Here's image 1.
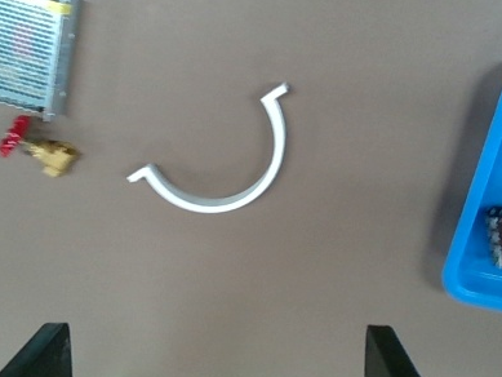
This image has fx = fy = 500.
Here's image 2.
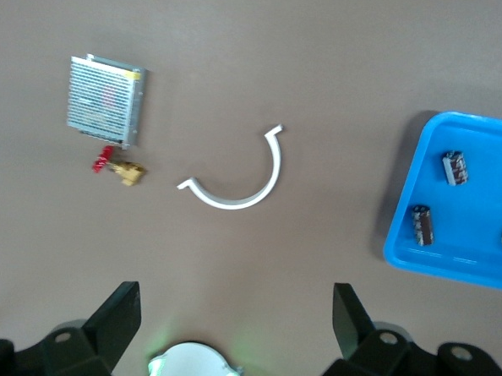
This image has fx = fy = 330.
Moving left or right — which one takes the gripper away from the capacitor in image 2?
left
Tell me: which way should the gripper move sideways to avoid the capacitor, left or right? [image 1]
left
